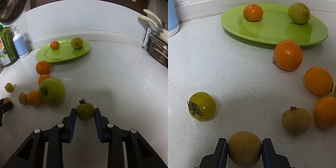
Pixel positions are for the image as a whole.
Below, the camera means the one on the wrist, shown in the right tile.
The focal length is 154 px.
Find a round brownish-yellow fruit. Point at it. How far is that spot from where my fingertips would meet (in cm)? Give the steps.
Where the fingertips would meet: pixel (243, 143), depth ≈ 13.1 cm
Round brownish-yellow fruit: pixel (244, 151), depth ≈ 10.9 cm
Ahead = object depth - fingertip depth = 10.9 - 13.1 = -2.2 cm
Right of the fingertips ≈ 0.0 cm
Down from the fingertips ≈ 0.1 cm
Distance = √(ahead² + right² + down²) = √((-2.2)² + 0.0² + 0.1²) = 2.2 cm
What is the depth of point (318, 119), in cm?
13.8
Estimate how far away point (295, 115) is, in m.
0.134
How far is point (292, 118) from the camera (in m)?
0.134
